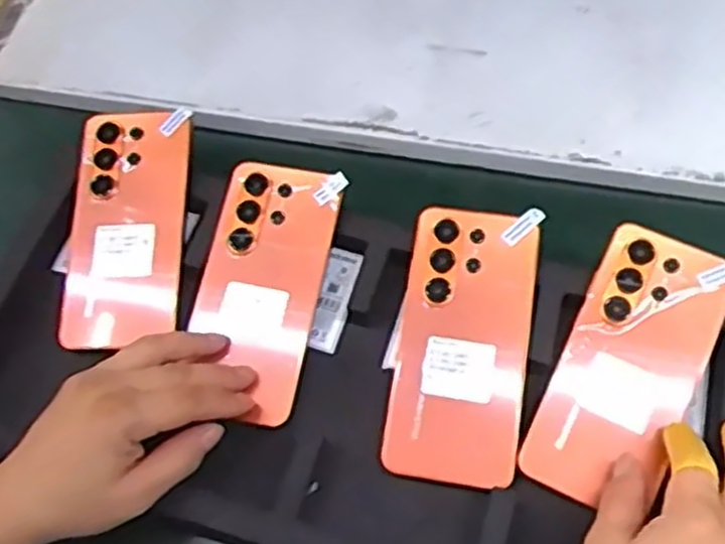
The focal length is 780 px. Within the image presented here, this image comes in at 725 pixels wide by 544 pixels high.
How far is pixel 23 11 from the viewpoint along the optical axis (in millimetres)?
620

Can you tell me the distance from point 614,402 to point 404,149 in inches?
8.90

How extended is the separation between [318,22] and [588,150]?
0.777ft

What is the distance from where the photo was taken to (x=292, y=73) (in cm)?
59.0

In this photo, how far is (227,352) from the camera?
481 millimetres

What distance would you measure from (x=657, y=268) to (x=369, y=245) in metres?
0.180

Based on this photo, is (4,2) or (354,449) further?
(4,2)

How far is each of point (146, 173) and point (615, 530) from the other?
0.365m

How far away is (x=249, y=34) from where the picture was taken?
2.032 ft

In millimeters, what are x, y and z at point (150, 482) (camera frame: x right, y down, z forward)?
(-113, 112, 414)

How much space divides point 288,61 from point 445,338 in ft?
0.847

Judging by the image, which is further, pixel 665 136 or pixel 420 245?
pixel 665 136

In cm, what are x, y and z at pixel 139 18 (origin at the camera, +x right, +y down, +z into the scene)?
(-17.8, -20.2, 61.9)

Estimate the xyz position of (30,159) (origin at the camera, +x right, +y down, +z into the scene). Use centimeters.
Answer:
(-25.2, -8.5, 59.1)

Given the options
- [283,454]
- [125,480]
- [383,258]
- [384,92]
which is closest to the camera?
[125,480]

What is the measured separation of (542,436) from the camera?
455 mm

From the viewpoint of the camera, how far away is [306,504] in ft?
1.457

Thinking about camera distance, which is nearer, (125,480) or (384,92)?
(125,480)

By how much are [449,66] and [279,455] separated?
0.322 meters

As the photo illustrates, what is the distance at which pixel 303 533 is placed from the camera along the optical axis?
0.434 meters

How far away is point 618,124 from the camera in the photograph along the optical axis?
0.555 m

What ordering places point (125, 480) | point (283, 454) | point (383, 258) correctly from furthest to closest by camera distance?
1. point (383, 258)
2. point (283, 454)
3. point (125, 480)

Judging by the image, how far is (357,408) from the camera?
47.5cm
